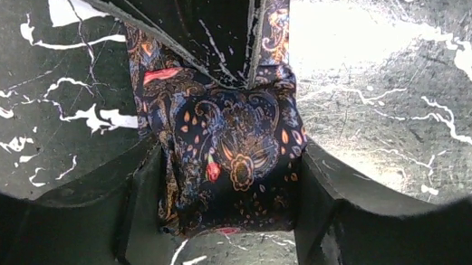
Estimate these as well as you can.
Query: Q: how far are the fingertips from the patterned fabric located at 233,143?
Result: 1.4 in
